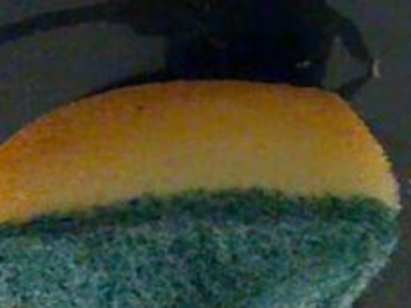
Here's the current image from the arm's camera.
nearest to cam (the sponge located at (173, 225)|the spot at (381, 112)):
sponge located at (173, 225)
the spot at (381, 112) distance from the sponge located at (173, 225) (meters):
0.046
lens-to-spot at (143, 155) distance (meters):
0.072
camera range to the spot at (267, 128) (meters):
0.075
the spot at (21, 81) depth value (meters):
0.099
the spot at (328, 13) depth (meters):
0.094
